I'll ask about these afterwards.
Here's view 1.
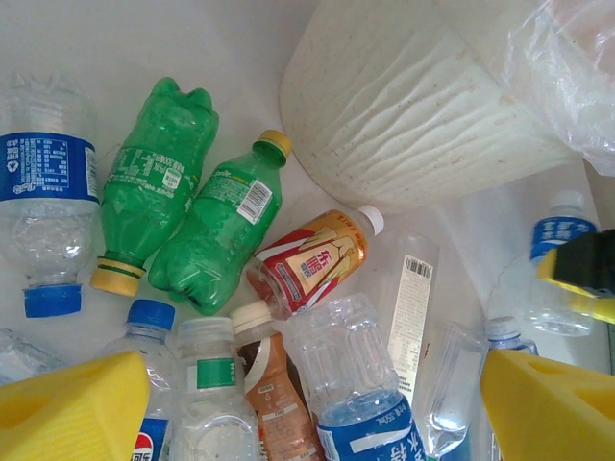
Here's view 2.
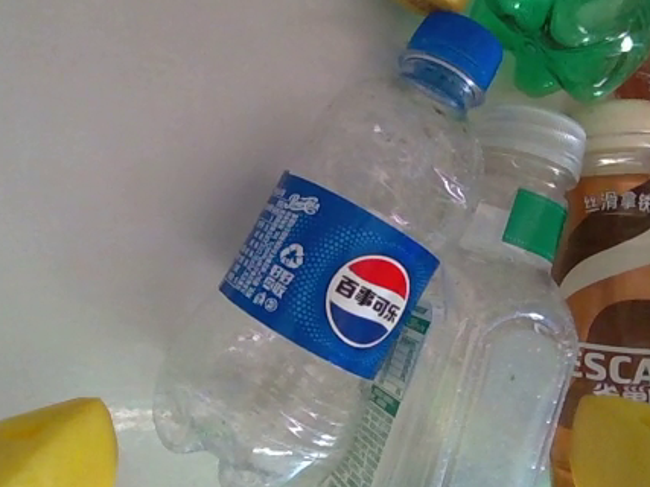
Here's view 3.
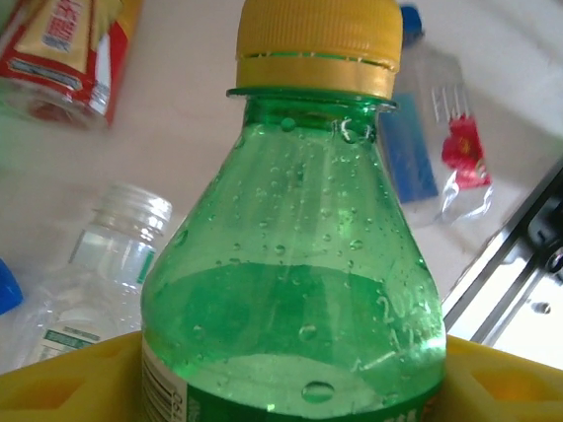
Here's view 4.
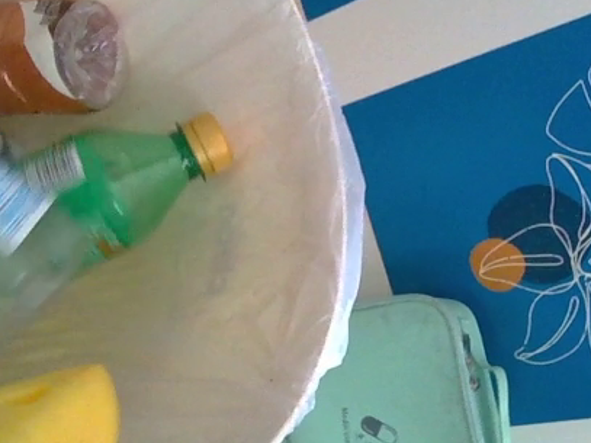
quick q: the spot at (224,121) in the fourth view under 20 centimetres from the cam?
nope

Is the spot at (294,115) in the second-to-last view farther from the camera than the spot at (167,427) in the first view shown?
nope

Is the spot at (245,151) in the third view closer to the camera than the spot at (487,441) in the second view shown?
yep

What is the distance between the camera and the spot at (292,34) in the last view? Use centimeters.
27.2

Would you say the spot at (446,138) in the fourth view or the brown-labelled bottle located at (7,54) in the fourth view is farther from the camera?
spot at (446,138) in the fourth view

